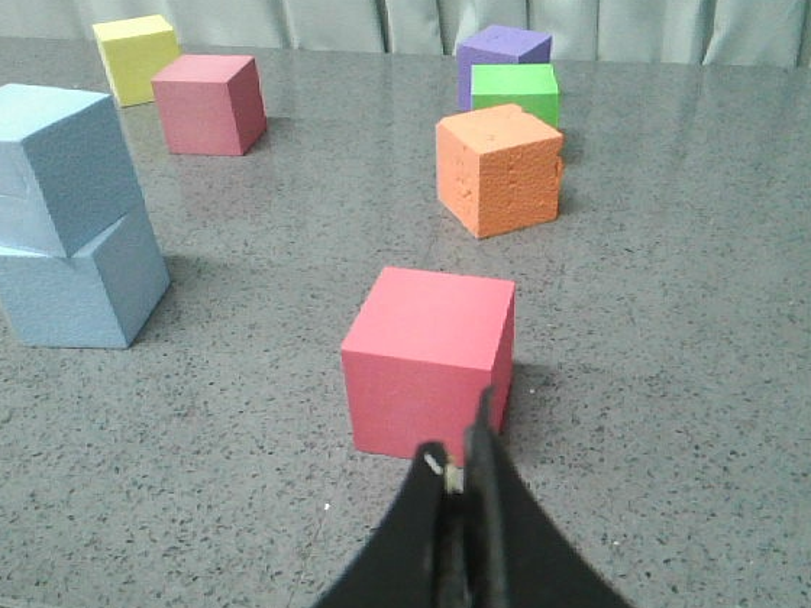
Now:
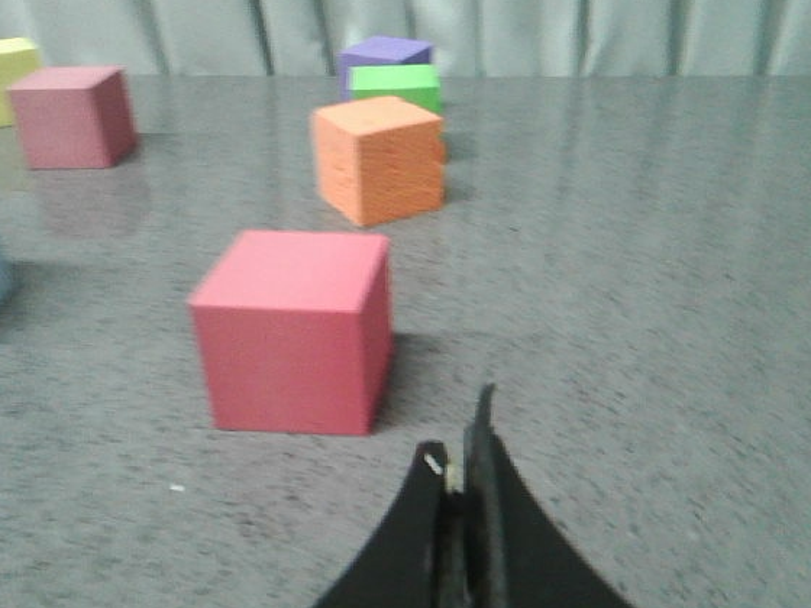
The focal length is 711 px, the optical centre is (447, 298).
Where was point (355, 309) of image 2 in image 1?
[487, 366]
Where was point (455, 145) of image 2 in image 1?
[570, 145]
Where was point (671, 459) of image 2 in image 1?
[781, 526]
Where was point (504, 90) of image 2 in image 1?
[621, 78]
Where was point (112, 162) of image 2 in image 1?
[245, 151]
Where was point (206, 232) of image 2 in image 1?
[334, 234]
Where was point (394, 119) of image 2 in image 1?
[516, 134]
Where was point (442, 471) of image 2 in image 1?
on the gripper
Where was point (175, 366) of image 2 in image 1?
[316, 381]
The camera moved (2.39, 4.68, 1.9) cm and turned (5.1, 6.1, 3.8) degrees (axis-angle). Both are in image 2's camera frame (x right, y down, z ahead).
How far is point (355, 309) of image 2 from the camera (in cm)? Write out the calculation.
In image 1: (487, 366)
Lens distortion: small
Corrected for the turn = (487, 366) rotated by (-5.1, -6.1, -3.8) degrees = (418, 430)
Parallax in y = 430 − 309 = 121 px
Pixels from centre = 430 − 298 = 132 px
Depth = (focal length × move down − pixels from centre × move ahead) ÷ parallax = (711 × 4.68 − 132 × 1.9) ÷ 121 = (3327.48 − 250.8) ÷ 121 = 3076.68 ÷ 121 = 25.4 cm
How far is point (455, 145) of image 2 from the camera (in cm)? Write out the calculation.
In image 1: (570, 145)
Lens distortion: small
Corrected for the turn = (570, 145) rotated by (-5.1, -6.1, -3.8) degrees = (484, 206)
Parallax in y = 206 − 145 = 61 px
Pixels from centre = 206 − 298 = -92 px
Depth = (focal length × move down − pixels from centre × move ahead) ÷ parallax = (711 × 4.68 − (-92) × 1.9) ÷ 61 = (3327.48 − (-174.8)) ÷ 61 = 3502.28 ÷ 61 = 57.4 cm
